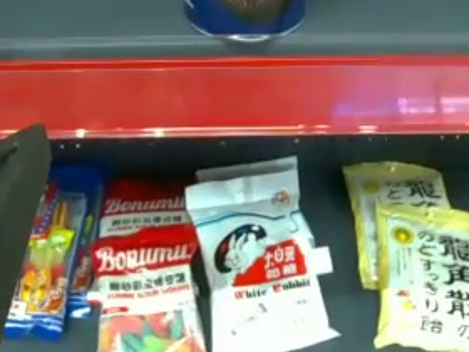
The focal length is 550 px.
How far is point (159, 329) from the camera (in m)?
0.594
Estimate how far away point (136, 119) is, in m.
0.280
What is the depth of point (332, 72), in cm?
27.2
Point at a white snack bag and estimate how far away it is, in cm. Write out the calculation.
Pixel: (263, 262)
Endpoints: (209, 277), (328, 257)
Size in the image = √((328 − 209)² + (277 − 257)²) = 121 px
Real size ≈ 14.1 cm
Depth = focal length × real size / size in the image = 550 × 14.1 / 121 = 64.1 cm
